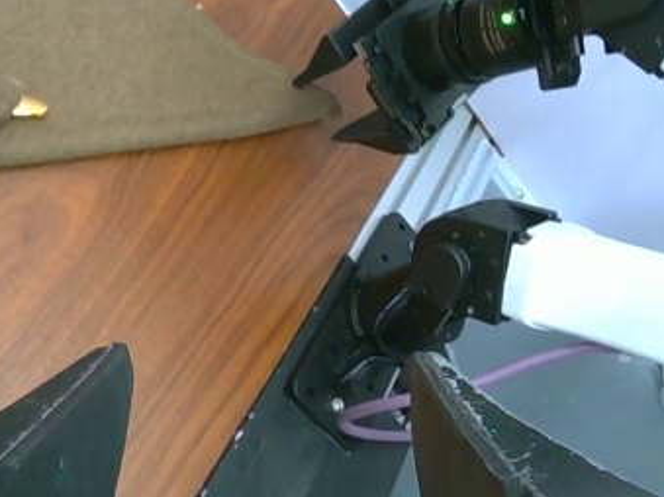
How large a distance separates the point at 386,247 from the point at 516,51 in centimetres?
21.7

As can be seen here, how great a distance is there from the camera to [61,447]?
0.104 metres

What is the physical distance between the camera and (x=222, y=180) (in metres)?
0.525

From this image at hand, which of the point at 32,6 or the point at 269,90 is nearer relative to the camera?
the point at 32,6

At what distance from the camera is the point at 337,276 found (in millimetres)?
570

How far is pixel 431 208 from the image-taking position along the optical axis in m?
0.683

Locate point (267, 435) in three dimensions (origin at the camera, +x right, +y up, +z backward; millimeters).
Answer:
(-41, -118, -483)

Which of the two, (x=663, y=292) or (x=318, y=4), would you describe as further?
(x=318, y=4)

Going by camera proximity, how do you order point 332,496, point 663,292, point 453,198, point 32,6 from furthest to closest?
point 453,198
point 332,496
point 32,6
point 663,292

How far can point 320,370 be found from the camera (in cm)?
52.1

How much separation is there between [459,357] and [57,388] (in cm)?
55.6

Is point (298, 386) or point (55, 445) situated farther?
point (298, 386)

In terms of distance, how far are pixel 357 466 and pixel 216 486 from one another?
0.374ft

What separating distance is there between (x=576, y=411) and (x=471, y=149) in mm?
271

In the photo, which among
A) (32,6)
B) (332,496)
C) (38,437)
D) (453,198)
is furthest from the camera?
(453,198)

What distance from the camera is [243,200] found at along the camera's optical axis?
534 mm

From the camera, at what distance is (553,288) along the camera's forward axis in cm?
44.3

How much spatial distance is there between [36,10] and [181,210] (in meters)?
0.151

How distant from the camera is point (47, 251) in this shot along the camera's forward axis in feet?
1.378

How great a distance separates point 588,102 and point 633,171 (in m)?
0.084

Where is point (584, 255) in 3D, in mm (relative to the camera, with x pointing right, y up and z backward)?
(143, -4, -436)

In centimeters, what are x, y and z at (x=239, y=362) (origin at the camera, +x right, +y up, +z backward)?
(-5.9, -7.3, -48.9)

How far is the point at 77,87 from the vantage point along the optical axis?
1.523ft
